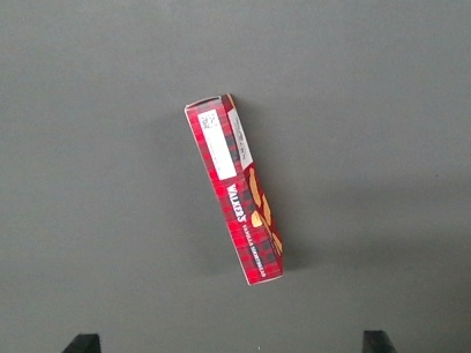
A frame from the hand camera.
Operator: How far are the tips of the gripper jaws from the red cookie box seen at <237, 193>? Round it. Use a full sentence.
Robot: The distance from the fingertips to the red cookie box seen at <237, 193> is 0.33 meters.
